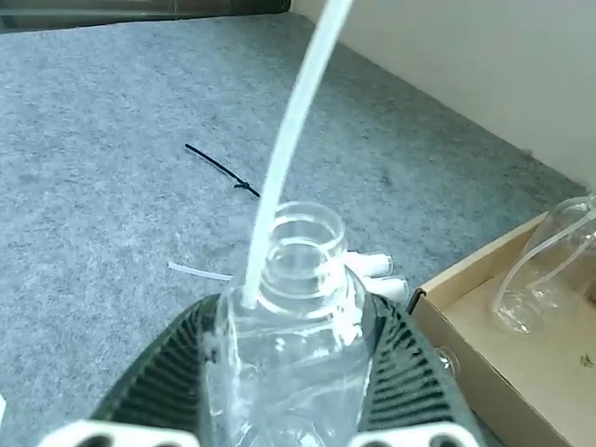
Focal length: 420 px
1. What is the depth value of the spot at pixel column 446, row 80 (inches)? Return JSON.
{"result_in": 20.3}
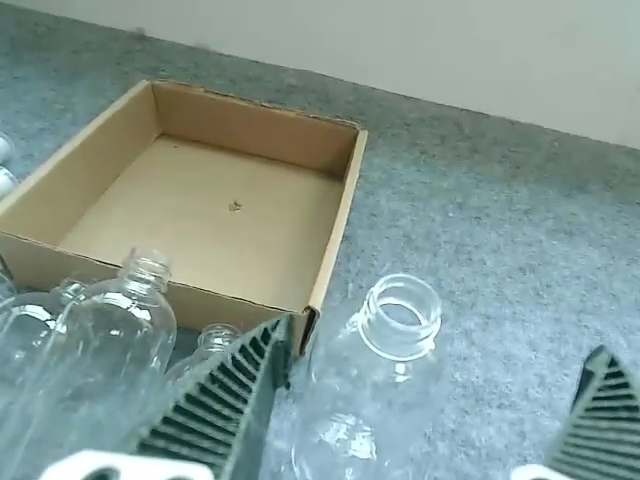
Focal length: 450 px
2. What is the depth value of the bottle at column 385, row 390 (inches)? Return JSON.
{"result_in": 8.4}
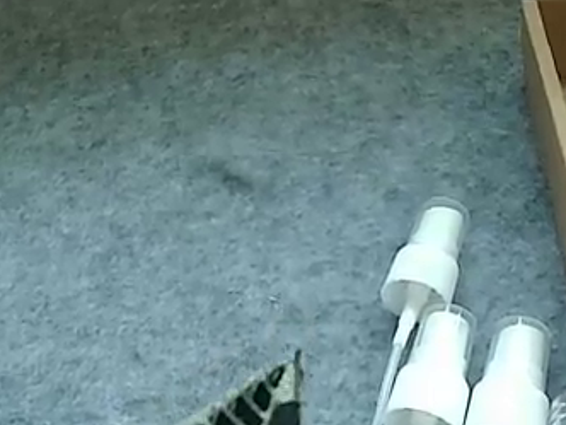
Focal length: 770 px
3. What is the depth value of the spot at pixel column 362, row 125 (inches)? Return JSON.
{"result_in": 12.7}
